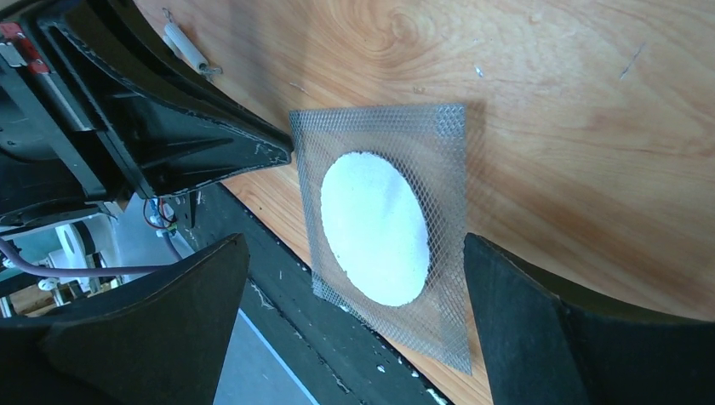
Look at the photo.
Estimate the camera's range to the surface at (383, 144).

17.7 centimeters

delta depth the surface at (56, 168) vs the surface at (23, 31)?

4.9 centimeters

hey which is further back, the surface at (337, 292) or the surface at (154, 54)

the surface at (337, 292)

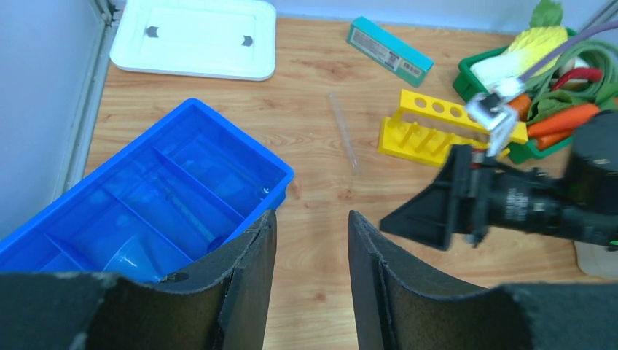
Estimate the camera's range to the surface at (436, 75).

69.5 centimeters

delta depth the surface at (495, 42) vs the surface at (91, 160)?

29.5 centimeters

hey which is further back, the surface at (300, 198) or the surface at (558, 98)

the surface at (558, 98)

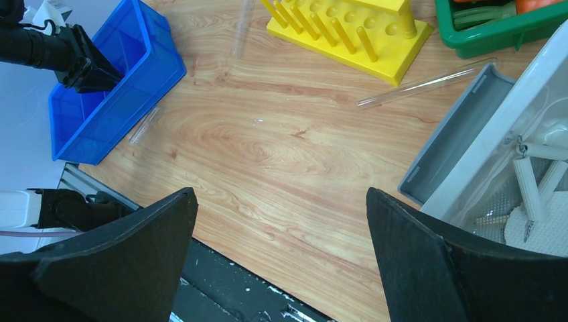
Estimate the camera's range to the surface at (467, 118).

19.3 centimeters

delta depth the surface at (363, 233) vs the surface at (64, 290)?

27.3 centimeters

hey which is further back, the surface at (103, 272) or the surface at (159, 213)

the surface at (159, 213)

